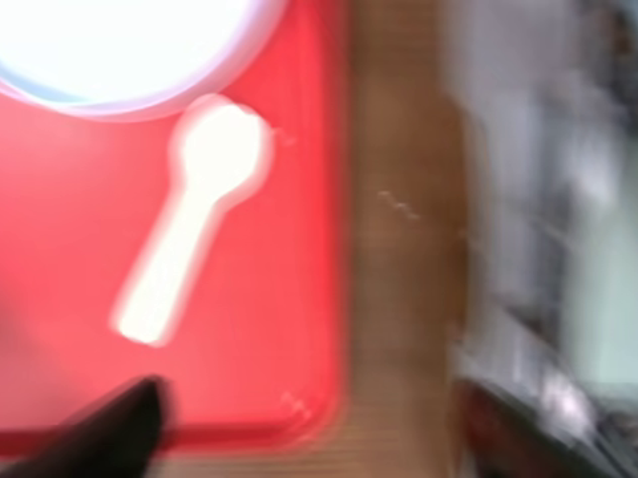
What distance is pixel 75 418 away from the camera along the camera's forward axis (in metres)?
0.292

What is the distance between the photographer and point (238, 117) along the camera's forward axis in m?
0.238

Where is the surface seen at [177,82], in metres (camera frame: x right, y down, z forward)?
(-0.074, -0.082, 0.224)

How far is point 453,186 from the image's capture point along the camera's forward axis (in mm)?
256

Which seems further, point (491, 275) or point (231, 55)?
point (491, 275)

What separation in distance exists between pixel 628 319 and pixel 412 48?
0.216 metres

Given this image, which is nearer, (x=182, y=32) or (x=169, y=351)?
(x=182, y=32)

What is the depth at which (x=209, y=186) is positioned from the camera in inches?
9.80

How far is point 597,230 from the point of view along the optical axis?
256 millimetres

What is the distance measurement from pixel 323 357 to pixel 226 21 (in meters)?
0.206

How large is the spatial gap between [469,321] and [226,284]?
6.27 inches

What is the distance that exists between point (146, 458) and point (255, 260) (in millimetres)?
180

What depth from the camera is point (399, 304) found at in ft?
0.912

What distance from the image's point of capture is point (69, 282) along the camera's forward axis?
10.36 inches

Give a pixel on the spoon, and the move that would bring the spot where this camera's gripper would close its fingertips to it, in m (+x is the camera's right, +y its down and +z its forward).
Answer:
[188,227], offset (-0.076, -0.041, 0.161)

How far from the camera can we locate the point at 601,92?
22.8 cm

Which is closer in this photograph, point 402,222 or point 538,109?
point 538,109

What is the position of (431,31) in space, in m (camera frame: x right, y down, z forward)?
(0.060, -0.112, 0.231)
